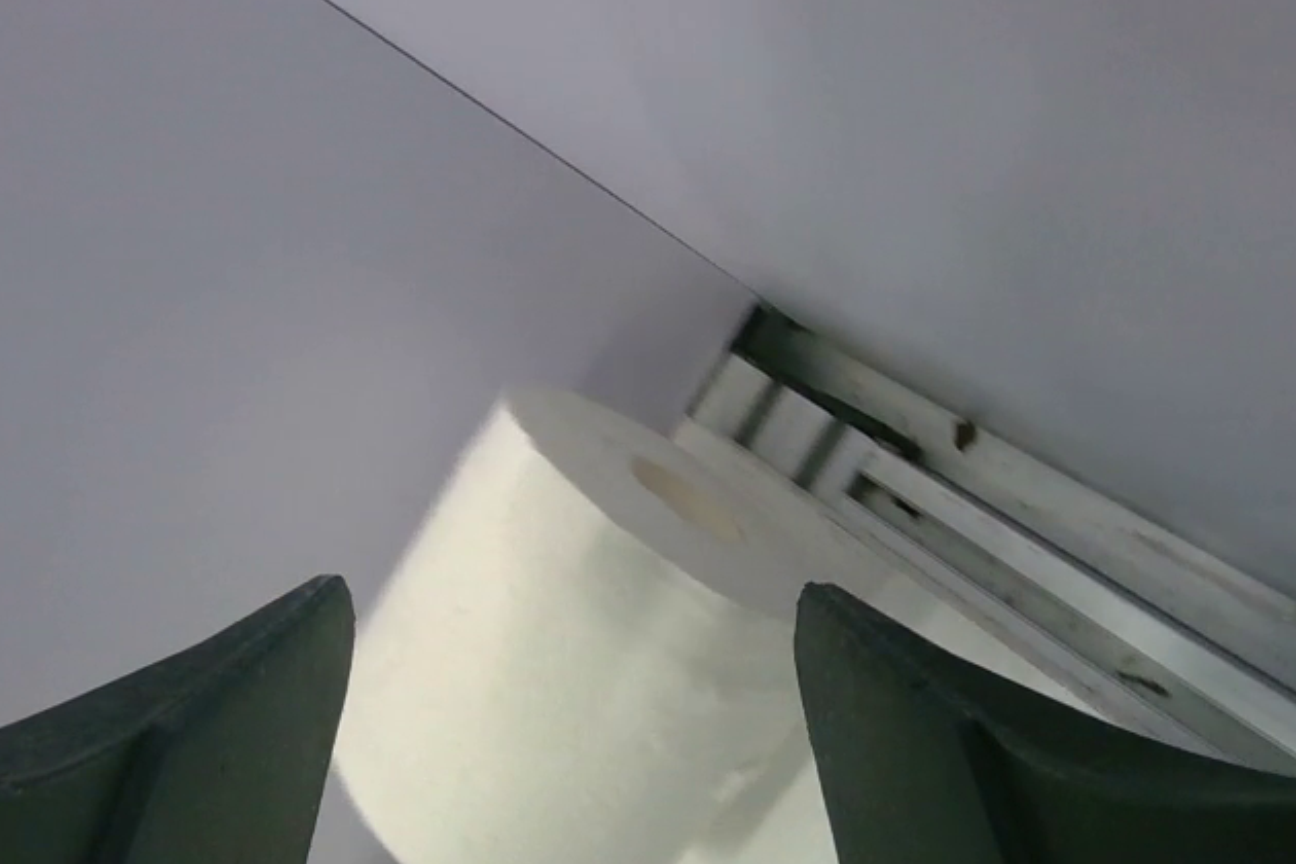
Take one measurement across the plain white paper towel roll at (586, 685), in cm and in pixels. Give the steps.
Actual size ≈ 10.0 cm
Opposite edges: (397, 572), (746, 782)
Size in pixels = √((746 - 397)² + (782 - 572)²) = 407 px
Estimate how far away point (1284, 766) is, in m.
0.191
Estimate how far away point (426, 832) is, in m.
0.205
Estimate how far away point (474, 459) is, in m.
0.215
